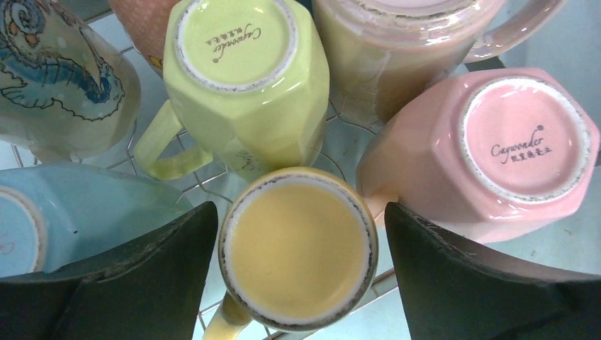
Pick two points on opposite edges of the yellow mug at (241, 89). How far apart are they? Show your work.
True span ≈ 6.9 cm
Edges: (166, 88), (328, 92)
Span in the image = sqrt((328 - 166)^2 + (92 - 88)^2) = 162 px
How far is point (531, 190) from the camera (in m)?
0.104
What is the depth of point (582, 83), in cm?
28.6
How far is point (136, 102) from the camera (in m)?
0.220
